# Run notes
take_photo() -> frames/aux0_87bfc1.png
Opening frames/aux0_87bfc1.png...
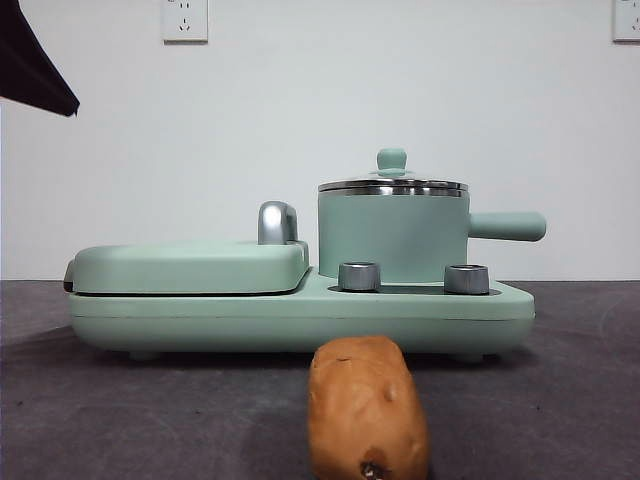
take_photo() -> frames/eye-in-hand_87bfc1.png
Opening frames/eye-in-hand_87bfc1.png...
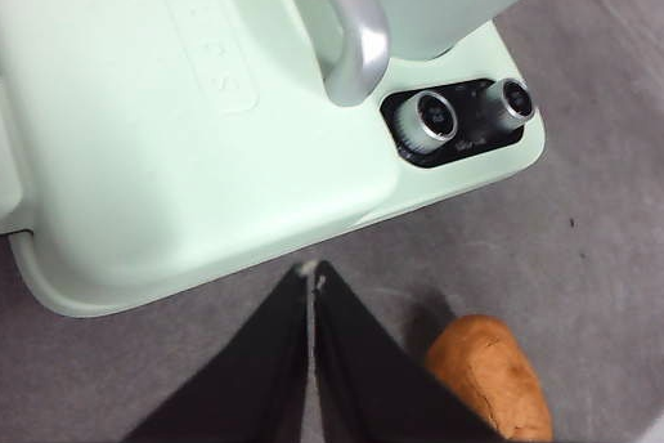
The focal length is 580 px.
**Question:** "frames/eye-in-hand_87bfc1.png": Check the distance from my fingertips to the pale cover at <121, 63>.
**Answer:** approx. 0.145 meters

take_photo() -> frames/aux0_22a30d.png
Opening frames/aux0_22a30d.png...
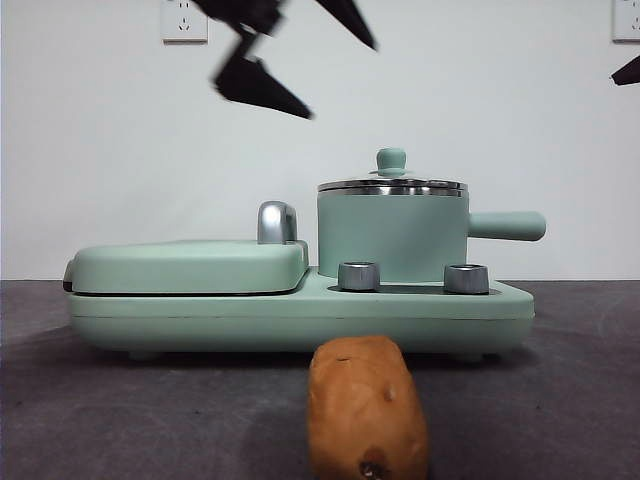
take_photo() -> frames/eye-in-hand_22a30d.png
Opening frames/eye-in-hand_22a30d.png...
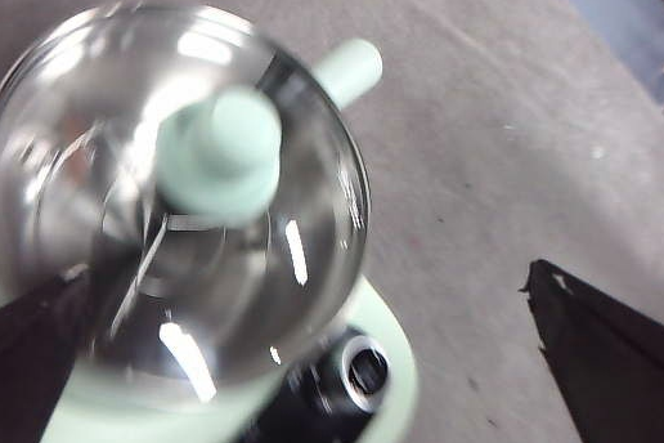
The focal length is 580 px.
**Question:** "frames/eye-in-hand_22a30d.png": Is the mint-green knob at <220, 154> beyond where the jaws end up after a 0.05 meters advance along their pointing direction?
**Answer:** yep

